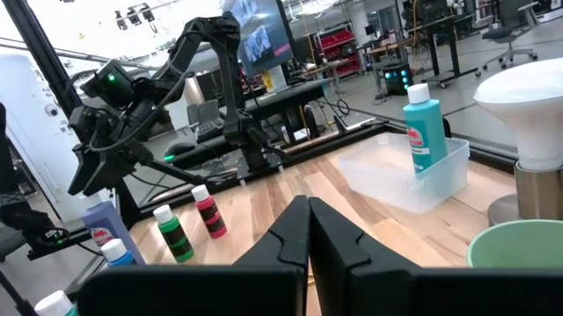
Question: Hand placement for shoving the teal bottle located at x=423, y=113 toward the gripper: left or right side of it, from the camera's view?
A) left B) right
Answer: B

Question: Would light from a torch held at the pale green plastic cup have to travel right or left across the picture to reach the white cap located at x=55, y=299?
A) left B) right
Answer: A

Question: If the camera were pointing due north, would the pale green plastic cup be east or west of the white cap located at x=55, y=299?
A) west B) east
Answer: B

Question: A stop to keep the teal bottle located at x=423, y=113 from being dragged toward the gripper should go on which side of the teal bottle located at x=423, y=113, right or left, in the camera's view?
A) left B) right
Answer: A

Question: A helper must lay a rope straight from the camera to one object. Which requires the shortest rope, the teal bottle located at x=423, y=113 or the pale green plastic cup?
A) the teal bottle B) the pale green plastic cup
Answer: B

